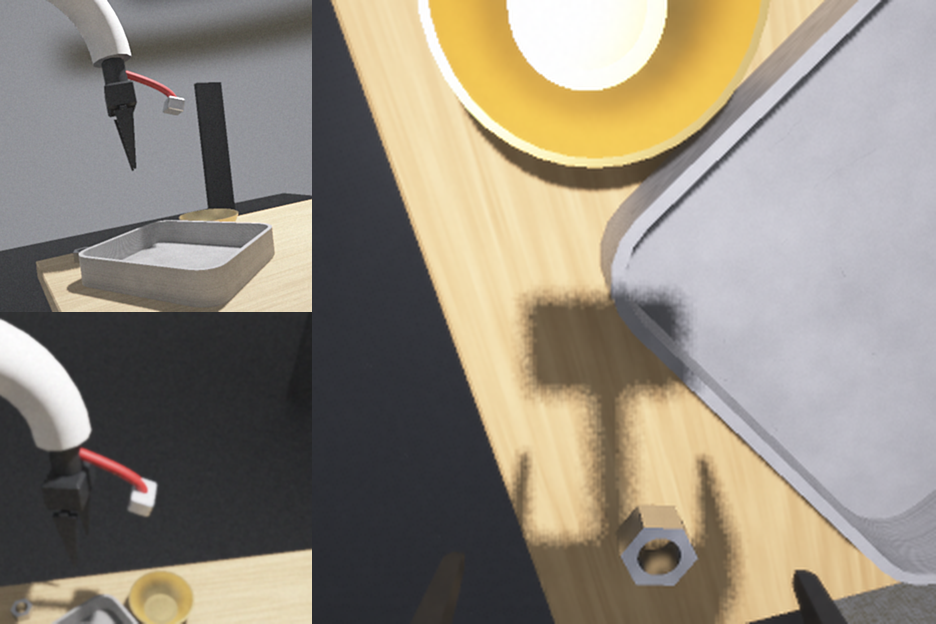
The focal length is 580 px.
depth excess of pixel (358, 394) over pixel (589, 274): 90.5 cm
the nut at (661, 559)-to-pixel (415, 526) depth gap: 97.7 cm
farther object (pixel (503, 530) | pixel (547, 310)): pixel (503, 530)
depth at pixel (319, 217): 103.2 cm
pixel (321, 436) range from camera: 116.6 cm
3D distance between the nut at (661, 559) and pixel (503, 530): 112.0 cm
